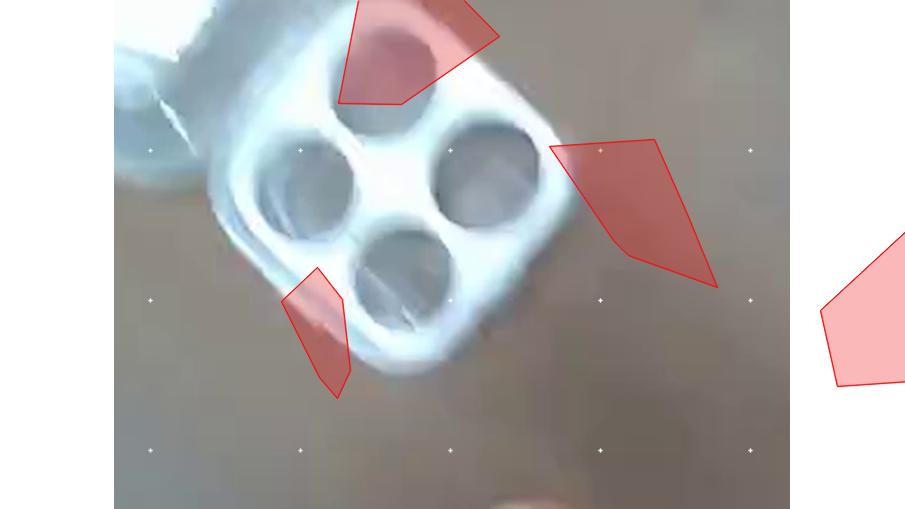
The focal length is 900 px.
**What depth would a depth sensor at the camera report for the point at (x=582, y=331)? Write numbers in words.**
thirty-three centimetres

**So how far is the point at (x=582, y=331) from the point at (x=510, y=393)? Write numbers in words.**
four centimetres

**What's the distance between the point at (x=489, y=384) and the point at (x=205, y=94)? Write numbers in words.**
fourteen centimetres

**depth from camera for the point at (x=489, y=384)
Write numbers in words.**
thirty-four centimetres

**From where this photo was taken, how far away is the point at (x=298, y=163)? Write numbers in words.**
thirty-three centimetres

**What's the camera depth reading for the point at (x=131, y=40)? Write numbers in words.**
thirty-two centimetres

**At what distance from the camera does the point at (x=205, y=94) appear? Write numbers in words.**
thirty-three centimetres

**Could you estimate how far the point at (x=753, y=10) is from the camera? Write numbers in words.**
thirty centimetres

